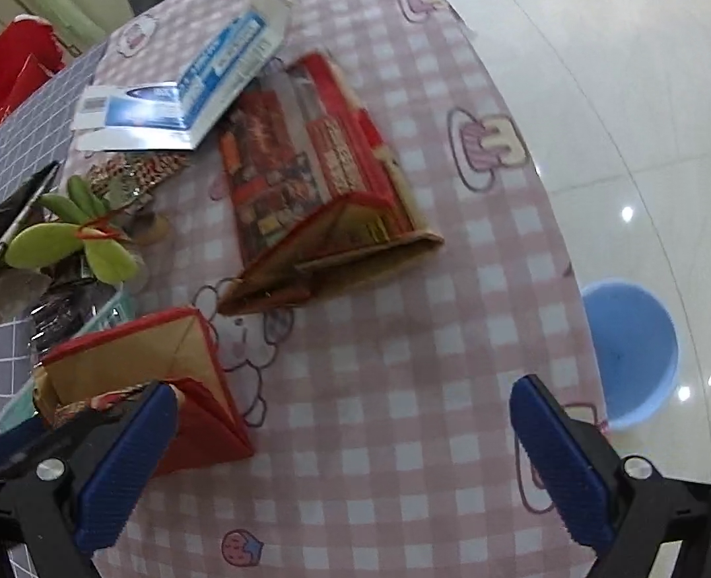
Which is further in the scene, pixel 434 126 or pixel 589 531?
pixel 434 126

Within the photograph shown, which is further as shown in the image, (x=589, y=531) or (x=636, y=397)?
(x=636, y=397)

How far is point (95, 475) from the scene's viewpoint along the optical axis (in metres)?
0.065

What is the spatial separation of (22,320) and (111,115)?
0.660 feet

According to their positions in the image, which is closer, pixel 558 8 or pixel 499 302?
pixel 499 302

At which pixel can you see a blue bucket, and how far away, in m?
(628, 348), 0.659 m

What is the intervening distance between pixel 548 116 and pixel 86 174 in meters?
1.071

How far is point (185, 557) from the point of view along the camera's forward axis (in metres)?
0.175

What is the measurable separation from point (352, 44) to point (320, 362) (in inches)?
8.36

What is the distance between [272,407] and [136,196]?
0.179 meters

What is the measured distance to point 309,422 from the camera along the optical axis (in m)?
0.181

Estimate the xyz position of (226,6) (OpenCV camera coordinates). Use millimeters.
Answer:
(-126, -277, 315)

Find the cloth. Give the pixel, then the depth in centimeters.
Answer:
[403,454], 16.5 centimeters

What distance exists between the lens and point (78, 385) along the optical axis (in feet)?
0.540

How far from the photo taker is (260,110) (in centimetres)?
22.6

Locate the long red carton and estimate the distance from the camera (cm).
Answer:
(319, 176), 20.3 cm

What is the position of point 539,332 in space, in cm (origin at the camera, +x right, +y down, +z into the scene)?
(8.0, 2.0, 16.4)

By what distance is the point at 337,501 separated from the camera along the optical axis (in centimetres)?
16.6

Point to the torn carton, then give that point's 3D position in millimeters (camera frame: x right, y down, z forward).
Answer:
(166, 361), at (-85, 34, 168)

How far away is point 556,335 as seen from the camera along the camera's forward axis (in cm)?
16.2

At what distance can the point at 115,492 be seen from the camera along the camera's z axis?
70mm
